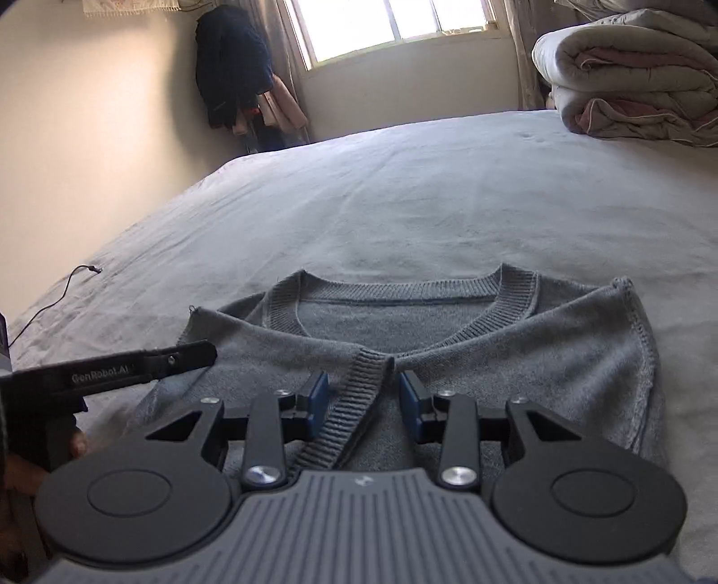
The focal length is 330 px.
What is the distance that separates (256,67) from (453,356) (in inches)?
87.96

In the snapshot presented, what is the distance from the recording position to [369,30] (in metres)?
1.736

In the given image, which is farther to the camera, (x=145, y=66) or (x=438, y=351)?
(x=145, y=66)

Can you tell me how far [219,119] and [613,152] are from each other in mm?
2241

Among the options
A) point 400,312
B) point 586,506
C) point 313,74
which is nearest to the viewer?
point 586,506

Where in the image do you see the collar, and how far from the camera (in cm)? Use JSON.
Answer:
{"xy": [404, 292], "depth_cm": 23.3}

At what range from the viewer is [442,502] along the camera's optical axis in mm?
50

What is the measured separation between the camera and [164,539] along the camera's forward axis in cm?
3.6

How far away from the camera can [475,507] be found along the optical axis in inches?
1.89

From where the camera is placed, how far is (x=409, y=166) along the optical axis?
0.534 m

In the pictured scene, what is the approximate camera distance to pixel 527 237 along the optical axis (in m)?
0.256

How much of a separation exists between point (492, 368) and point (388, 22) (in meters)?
2.422

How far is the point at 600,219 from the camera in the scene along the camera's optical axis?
24.6cm

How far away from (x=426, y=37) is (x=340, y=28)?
629 millimetres

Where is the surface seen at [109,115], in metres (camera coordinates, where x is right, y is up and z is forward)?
(-1.381, 1.002, 1.226)

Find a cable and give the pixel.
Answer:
(90, 268)

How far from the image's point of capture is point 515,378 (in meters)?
0.142

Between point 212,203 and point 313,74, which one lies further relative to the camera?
point 313,74

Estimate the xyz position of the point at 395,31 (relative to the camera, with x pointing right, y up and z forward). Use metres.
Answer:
(0.224, 1.769, 1.683)
